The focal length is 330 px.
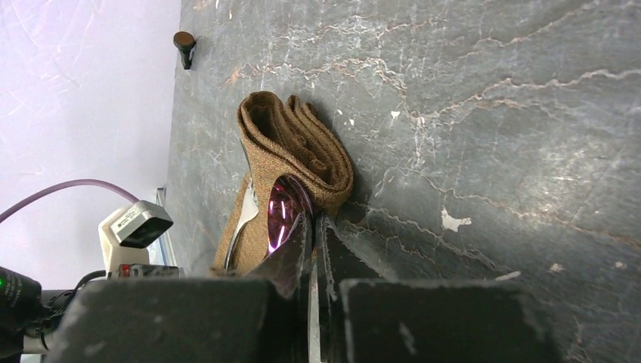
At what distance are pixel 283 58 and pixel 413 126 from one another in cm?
11.6

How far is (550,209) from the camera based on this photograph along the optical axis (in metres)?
0.083

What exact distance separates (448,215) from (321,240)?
4.3 centimetres

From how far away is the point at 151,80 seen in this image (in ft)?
1.831

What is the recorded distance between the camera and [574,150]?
0.079m

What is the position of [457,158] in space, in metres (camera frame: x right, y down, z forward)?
(0.045, -0.008, 0.105)

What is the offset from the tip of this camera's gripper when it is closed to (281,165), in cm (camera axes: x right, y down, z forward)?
(-1.6, -2.5, 0.4)

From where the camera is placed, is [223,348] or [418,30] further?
[418,30]

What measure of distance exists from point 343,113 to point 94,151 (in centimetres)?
59.0

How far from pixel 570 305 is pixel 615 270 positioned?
0.045 ft

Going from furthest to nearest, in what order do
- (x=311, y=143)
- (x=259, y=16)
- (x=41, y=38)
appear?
(x=41, y=38) > (x=259, y=16) > (x=311, y=143)

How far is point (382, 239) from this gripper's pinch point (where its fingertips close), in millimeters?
32

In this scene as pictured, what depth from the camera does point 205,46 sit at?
35.4 cm

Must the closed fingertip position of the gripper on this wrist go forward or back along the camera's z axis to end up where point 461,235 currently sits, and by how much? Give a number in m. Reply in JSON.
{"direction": "back", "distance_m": 0.045}

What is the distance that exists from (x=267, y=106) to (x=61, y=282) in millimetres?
764

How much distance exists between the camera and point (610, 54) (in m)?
0.073

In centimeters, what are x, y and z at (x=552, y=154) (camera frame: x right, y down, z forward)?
(6.0, -0.7, 8.3)

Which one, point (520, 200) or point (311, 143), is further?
point (311, 143)

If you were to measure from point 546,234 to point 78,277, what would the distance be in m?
0.859

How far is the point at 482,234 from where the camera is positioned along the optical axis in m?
0.099

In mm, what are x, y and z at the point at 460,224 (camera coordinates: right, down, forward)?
(46, 13, 105)

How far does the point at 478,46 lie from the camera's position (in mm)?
99

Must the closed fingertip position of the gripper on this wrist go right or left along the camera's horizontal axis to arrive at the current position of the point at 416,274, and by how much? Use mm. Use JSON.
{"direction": "right", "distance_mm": 38}

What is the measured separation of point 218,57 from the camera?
1.030ft

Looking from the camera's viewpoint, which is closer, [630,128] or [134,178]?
[630,128]

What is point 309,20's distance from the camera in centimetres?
17.8

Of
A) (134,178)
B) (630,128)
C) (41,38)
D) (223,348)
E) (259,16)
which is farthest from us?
(134,178)
